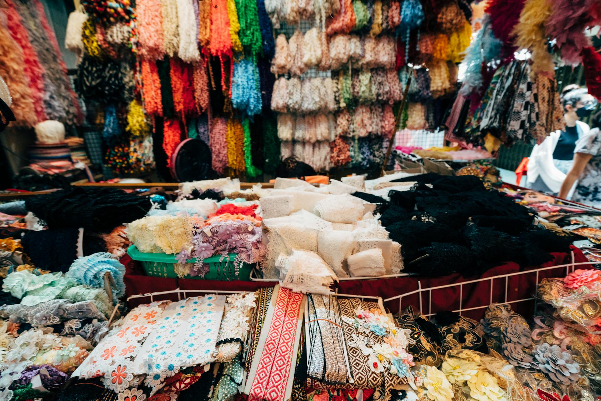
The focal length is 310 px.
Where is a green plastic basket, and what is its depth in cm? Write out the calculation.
Location: (214, 262)
Endpoints: (127, 253), (251, 270)
Apparent span = √((251 - 127)² + (270 - 253)²) = 125 px
Actual span ≈ 33.0 cm
Distance = focal length · actual span / apparent span = 310 · 33.0 / 125 = 81.8 cm
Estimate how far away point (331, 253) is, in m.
0.830
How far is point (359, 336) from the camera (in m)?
0.710
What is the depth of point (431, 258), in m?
0.786
